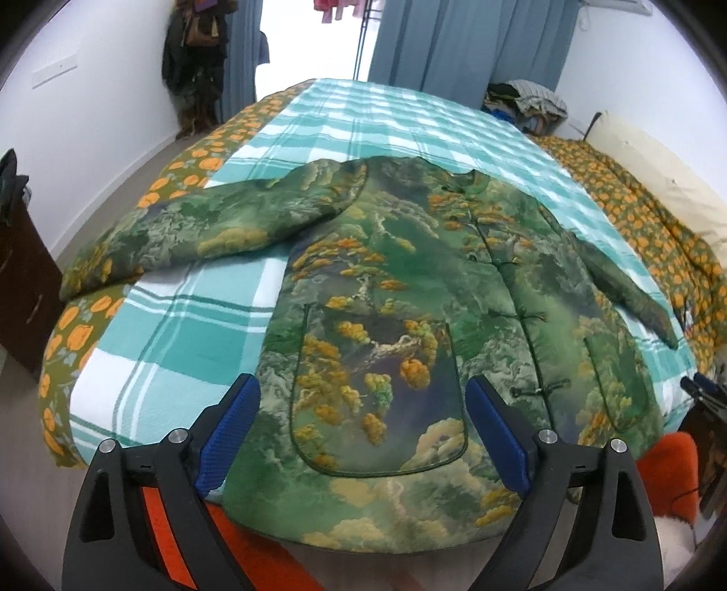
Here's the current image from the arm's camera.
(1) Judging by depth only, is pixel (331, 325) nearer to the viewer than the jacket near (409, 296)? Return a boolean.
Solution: true
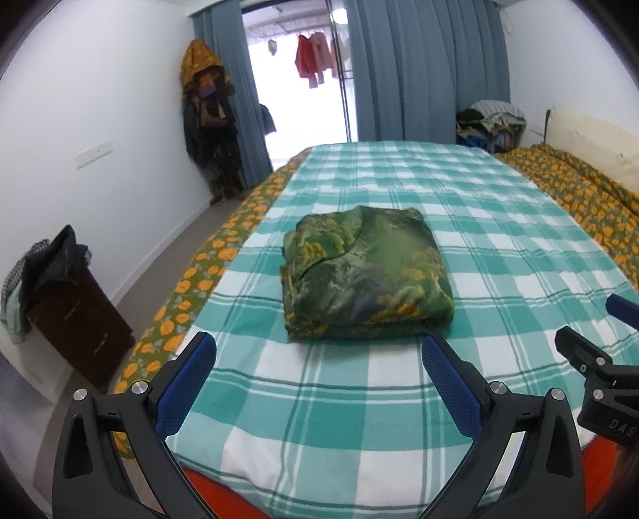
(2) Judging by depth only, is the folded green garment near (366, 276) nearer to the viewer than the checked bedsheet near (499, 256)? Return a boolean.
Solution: true
